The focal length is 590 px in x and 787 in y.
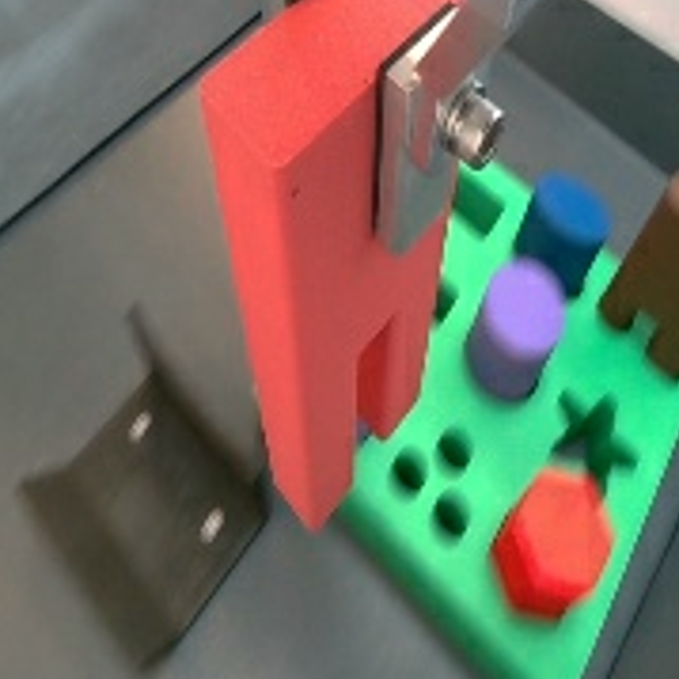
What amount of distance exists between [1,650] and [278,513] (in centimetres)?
18.1

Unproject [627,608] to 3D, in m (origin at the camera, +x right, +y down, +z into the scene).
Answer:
(0.190, 0.133, 0.399)

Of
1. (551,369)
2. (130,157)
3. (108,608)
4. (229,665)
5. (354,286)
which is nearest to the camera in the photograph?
(354,286)

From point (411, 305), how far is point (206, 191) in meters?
0.353

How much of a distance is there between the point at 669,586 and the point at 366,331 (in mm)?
320

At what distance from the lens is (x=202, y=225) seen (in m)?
0.494

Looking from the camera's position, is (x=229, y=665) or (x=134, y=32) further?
(x=134, y=32)

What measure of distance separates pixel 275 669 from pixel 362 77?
32.6 centimetres

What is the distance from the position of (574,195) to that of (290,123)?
33.0 centimetres

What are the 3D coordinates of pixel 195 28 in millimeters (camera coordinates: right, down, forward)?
(-138, -223, 549)

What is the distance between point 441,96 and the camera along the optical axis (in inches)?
4.38

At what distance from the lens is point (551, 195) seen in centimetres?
39.3

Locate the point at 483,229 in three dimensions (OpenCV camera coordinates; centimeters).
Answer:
(12.0, -6.9, 49.1)

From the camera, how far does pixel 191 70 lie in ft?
1.810

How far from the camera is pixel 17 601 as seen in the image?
383mm

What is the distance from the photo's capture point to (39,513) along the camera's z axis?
1.198ft

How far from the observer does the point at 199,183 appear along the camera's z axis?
51.0 cm

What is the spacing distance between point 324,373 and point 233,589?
0.844ft

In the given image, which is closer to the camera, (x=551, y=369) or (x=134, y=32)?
(x=551, y=369)

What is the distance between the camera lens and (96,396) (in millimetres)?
435

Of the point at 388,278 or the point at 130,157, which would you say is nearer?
the point at 388,278

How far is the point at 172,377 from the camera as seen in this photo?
384mm

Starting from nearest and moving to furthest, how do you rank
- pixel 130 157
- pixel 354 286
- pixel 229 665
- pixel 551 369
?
1. pixel 354 286
2. pixel 229 665
3. pixel 551 369
4. pixel 130 157
